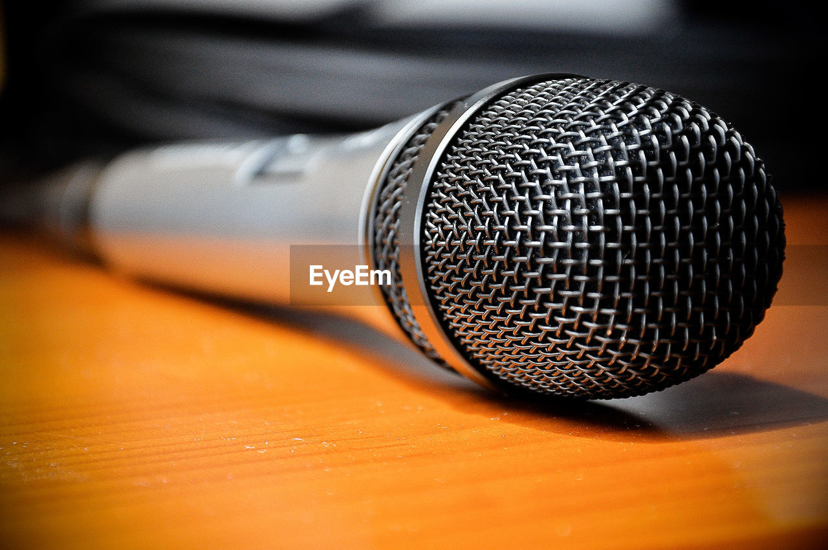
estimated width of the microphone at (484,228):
5.1 cm
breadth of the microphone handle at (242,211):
3.8 cm
